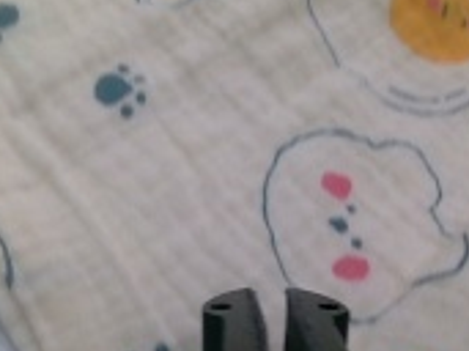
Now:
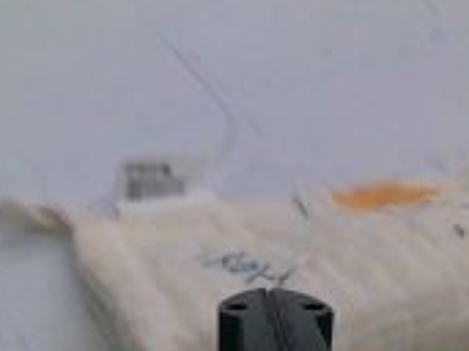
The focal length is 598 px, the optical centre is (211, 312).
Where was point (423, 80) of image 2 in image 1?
out of view
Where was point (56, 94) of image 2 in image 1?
out of view
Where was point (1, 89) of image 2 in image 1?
out of view
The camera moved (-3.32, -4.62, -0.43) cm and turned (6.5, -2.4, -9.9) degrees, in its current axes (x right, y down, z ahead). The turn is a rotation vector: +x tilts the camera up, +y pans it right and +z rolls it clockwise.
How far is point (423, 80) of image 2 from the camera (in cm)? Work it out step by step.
Match in image 1: out of view, so can't triangulate
Depth by eye ≈ 24.8 cm
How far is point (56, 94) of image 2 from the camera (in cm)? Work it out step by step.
Match in image 1: out of view, so can't triangulate
Depth by eye ≈ 21.5 cm
